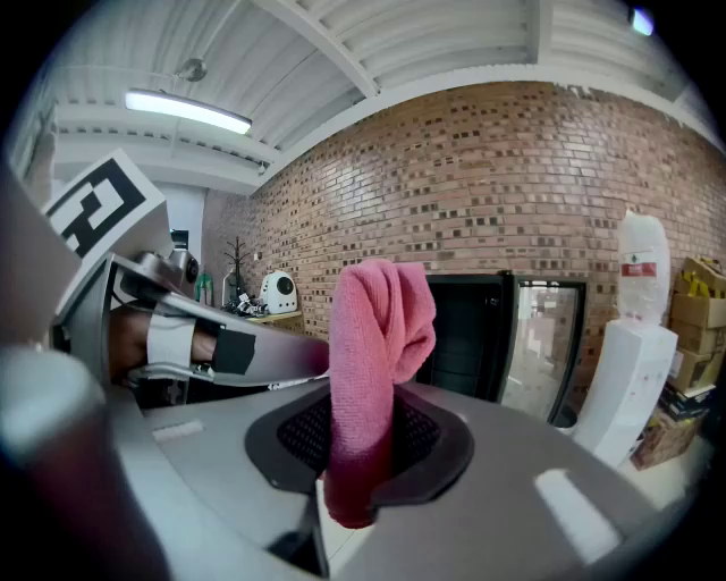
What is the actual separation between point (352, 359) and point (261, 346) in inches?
2.04

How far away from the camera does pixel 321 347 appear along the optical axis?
115mm

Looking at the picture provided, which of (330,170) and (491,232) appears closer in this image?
(491,232)

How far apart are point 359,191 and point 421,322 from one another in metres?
1.308

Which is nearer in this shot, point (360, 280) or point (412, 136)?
point (360, 280)

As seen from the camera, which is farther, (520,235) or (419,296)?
(520,235)

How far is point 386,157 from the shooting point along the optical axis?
102.1 centimetres

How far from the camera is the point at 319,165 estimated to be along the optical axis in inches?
52.81

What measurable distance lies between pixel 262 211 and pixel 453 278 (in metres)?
2.353

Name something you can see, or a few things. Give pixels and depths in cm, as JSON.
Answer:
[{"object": "cloth", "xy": [379, 342], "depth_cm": 8.0}, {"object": "fridge", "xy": [465, 335], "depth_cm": 84.0}]

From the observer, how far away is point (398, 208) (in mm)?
1027

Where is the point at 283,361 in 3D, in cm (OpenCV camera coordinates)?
(-4.9, 4.2, 9.0)

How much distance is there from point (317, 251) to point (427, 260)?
932 millimetres

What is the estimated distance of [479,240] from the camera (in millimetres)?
812

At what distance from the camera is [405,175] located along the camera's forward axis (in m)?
0.975

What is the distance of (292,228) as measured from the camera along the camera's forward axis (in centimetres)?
159.6

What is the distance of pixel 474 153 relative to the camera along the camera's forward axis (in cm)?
74.1

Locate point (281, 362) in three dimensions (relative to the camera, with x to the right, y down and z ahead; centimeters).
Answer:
(-5.0, 4.2, 8.9)
